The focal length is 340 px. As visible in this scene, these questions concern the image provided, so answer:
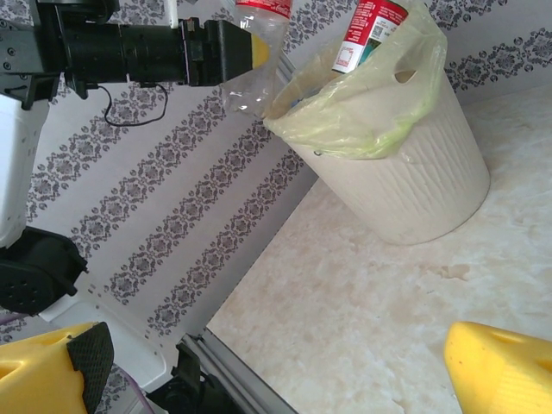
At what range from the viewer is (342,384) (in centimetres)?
46.6

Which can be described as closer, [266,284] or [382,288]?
[382,288]

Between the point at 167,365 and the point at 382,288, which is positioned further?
the point at 382,288

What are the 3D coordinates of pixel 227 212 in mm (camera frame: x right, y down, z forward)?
(-132, 5, 917)

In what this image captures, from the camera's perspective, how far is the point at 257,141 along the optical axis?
0.957 meters

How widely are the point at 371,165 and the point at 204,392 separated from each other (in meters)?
0.435

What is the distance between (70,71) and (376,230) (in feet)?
1.608

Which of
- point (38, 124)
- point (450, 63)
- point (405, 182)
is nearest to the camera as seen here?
point (38, 124)

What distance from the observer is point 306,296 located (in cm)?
65.2

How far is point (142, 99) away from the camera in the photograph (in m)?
0.797

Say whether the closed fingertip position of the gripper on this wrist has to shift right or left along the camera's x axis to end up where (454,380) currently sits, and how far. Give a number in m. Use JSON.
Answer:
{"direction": "right", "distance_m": 0.048}

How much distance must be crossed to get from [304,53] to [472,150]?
568mm

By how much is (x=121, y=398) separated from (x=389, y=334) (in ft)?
2.166

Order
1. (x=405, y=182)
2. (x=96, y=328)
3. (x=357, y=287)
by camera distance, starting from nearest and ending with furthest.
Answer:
(x=96, y=328), (x=405, y=182), (x=357, y=287)

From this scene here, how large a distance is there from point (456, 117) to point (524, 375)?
480 mm

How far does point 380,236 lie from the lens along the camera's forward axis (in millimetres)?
600

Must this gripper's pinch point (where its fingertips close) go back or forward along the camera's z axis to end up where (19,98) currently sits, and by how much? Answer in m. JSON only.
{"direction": "forward", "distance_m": 0.224}

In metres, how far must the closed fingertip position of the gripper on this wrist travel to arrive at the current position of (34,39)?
0.349

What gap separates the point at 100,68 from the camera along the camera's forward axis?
326mm

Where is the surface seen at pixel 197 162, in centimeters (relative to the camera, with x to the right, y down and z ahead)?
(-20.3, -12.3, 87.0)

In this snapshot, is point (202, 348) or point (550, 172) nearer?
point (550, 172)

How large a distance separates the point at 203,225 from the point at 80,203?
0.931ft

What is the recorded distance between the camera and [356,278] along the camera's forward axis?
1.953 feet

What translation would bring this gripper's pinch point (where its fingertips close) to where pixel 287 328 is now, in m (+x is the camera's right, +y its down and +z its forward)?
(0.020, 0.180, 0.529)

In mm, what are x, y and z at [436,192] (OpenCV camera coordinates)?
(230, -26, 483)

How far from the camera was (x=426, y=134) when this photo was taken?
17.28 inches

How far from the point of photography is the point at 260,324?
0.684m
